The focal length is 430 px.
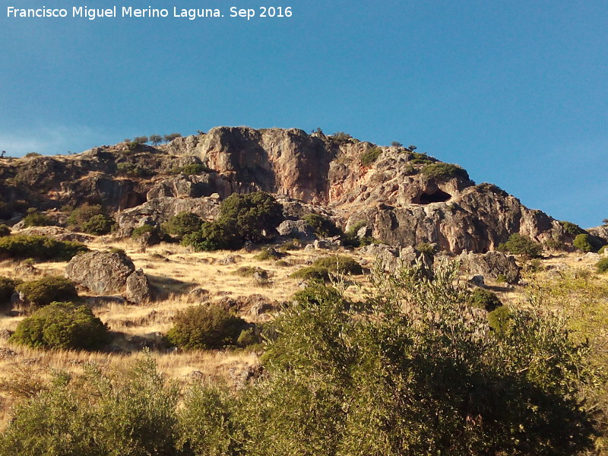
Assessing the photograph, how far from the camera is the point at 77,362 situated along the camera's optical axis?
1583 cm

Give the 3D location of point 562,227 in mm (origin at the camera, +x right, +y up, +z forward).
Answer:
(39476, 58, 65688)

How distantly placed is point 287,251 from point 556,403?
3782 centimetres

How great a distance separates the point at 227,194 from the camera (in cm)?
7338

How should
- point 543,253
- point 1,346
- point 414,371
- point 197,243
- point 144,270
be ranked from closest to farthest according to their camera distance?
point 414,371
point 1,346
point 144,270
point 197,243
point 543,253

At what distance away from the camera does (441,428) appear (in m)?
7.71

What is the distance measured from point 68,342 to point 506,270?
36.4 metres

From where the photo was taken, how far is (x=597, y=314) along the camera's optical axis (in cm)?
1617

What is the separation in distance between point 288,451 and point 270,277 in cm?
2477

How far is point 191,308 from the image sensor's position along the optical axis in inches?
857

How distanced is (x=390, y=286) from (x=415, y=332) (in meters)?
1.09

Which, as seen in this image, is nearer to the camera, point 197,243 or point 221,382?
point 221,382

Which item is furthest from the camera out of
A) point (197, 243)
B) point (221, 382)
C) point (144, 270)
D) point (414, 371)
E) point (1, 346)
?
point (197, 243)

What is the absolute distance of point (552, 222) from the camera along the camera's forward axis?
219 ft

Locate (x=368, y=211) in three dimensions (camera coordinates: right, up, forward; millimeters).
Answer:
(9484, 2413, 63594)

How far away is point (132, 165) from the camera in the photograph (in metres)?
74.5

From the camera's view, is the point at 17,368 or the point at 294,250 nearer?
the point at 17,368

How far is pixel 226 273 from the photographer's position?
33.8 metres

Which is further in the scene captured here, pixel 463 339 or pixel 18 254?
pixel 18 254

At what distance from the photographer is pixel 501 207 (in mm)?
67500

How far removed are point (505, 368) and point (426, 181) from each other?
64480 millimetres

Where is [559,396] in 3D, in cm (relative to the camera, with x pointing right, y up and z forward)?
(493, -324, 830)

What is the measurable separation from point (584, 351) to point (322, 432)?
5557mm
